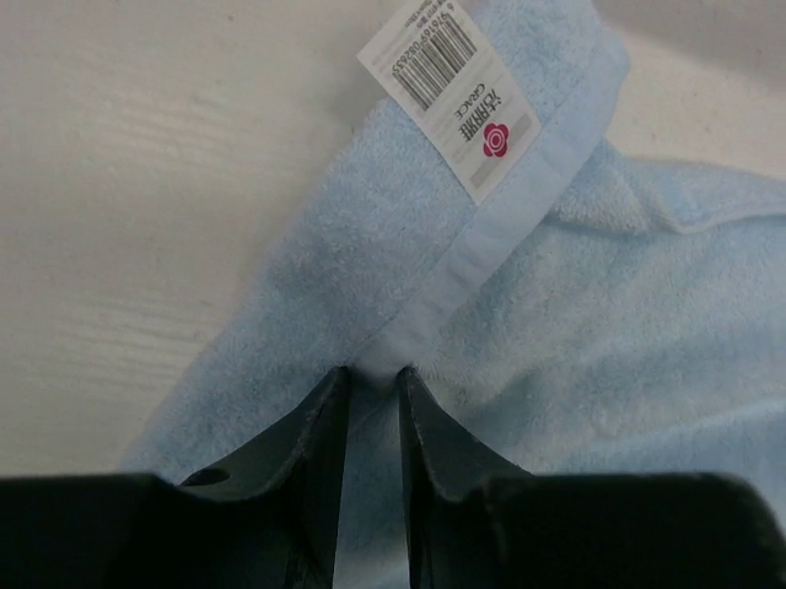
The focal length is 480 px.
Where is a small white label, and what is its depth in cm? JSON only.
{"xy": [432, 60], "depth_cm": 14.5}
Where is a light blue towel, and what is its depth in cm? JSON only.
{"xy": [591, 315], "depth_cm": 17.0}
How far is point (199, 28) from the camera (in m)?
0.13
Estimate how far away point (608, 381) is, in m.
0.17
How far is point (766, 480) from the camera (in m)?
0.19
